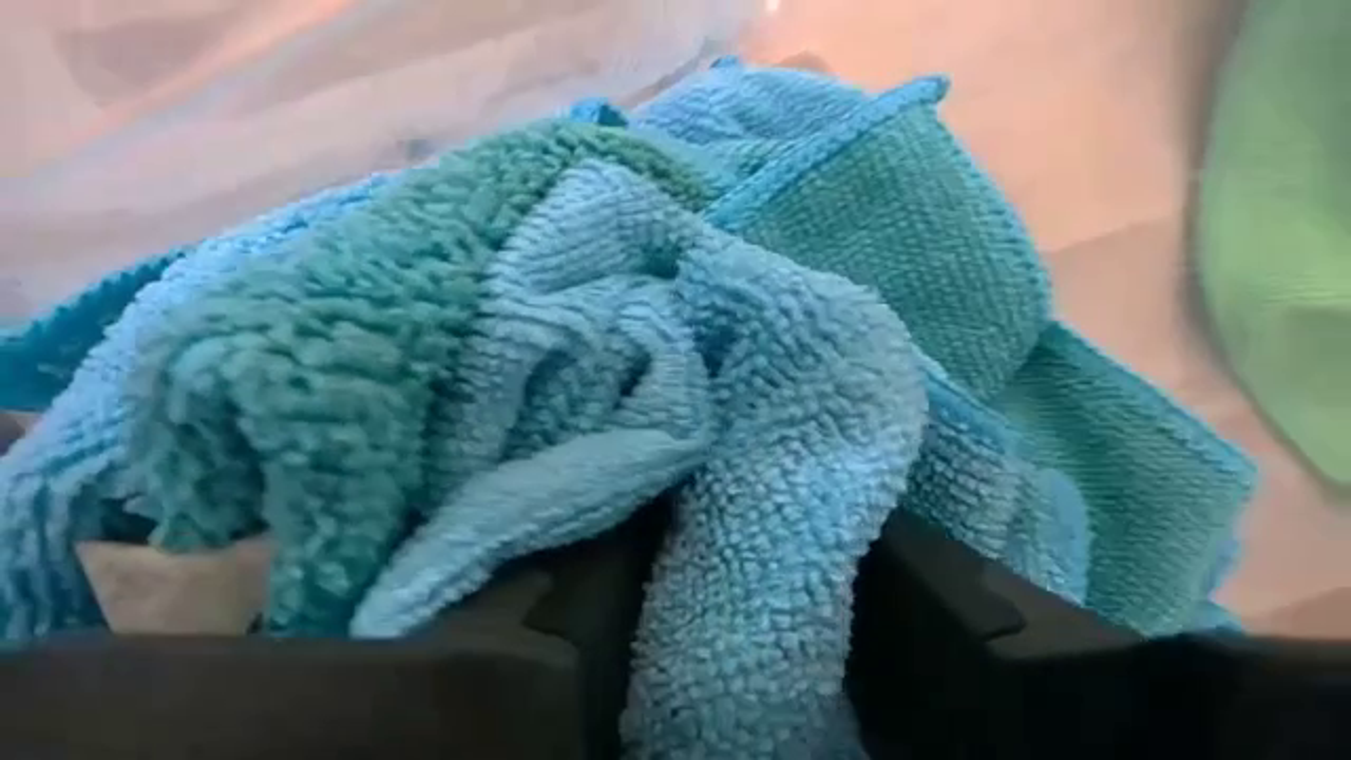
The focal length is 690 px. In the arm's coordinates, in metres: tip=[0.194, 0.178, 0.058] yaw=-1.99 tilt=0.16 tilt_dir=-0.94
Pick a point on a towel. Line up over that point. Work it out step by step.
Towel: pixel (697, 298)
Where the gripper would land: (743, 504)
Offset right in the picture ~ -0.010 m
Offset up in the picture ~ 0.035 m
Picture right, in the arm's axes = (cos(yaw), sin(yaw)) = (cos(-1.99), sin(-1.99)) = (-0.407, -0.913)
Picture up, in the arm's axes = (-sin(yaw), cos(yaw)) = (0.913, -0.407)
Move = offset right * picture right + offset up * picture up = -0.010 * (-0.407, -0.913) + 0.035 * (0.913, -0.407) = (0.036, -0.005) m
Goal = tip + move = (0.194, 0.178) + (0.036, -0.005) = (0.230, 0.173) m
Length of the move = sqrt(0.036**2 + (-0.005)**2) = 0.036 m
Lined up already (within 0.02 m)? 0.036 >= 0.02, so no
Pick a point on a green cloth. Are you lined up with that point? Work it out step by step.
Green cloth: pixel (1273, 233)
Where the gripper would land: (743, 504)
Offset right in the picture ~ 0.154 m
Offset up in the picture ~ 0.042 m
Picture right, in the arm's axes = (cos(yaw), sin(yaw)) = (cos(-1.99), sin(-1.99)) = (-0.407, -0.913)
Picture up, in the arm's axes = (-sin(yaw), cos(yaw)) = (0.913, -0.407)
Move = offset right * picture right + offset up * picture up = 0.154 * (-0.407, -0.913) + 0.042 * (0.913, -0.407) = (-0.024, -0.158) m
Goal = tip + move = (0.194, 0.178) + (-0.024, -0.158) = (0.170, 0.020) m
Length of the move = sqrt((-0.024)**2 + (-0.158)**2) = 0.160 m
Lined up (within 0.02 m)? 0.160 >= 0.02, so no
